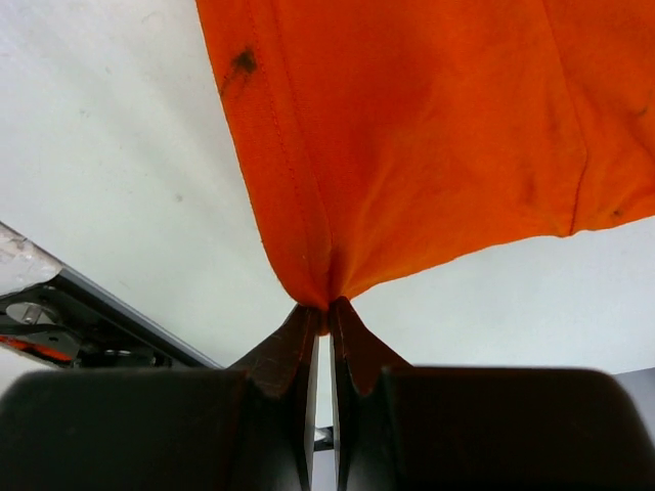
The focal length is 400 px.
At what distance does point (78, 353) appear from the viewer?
0.290 m

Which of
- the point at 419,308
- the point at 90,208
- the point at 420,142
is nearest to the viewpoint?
the point at 420,142

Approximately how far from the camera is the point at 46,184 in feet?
0.613

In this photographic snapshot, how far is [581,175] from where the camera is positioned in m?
0.192

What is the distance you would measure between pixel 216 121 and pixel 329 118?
1.83 inches

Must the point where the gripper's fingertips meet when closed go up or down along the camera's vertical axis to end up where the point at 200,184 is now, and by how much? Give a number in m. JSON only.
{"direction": "up", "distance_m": 0.049}

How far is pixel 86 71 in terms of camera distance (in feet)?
0.484

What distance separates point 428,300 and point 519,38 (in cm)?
17.3

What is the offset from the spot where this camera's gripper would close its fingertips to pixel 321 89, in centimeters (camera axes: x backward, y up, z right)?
(-0.7, 8.1, -0.1)

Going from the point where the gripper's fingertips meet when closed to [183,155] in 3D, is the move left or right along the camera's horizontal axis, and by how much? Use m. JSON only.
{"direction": "left", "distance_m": 0.062}

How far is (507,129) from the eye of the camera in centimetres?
17.5

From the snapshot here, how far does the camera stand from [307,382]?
0.087m

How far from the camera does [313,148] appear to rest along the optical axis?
16.7 centimetres

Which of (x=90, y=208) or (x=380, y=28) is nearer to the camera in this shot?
(x=380, y=28)

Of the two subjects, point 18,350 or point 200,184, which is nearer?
point 200,184

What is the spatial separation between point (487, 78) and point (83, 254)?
0.734 feet

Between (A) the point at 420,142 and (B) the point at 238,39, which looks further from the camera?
(A) the point at 420,142

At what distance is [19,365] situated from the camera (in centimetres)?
33.4

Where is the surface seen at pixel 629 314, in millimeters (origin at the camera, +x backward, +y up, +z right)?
(-303, -54, 233)

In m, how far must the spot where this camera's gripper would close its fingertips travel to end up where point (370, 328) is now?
0.166

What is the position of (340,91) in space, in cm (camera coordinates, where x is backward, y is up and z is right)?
(-15.7, 5.9, 0.6)

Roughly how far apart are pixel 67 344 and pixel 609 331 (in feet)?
1.369

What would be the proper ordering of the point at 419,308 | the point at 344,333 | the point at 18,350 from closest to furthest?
1. the point at 344,333
2. the point at 419,308
3. the point at 18,350

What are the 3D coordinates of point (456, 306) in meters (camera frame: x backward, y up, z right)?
(-0.285, -0.044, 0.094)

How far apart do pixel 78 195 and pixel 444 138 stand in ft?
0.571

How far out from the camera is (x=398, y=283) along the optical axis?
10.27 inches

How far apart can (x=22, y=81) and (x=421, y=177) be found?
16.6cm
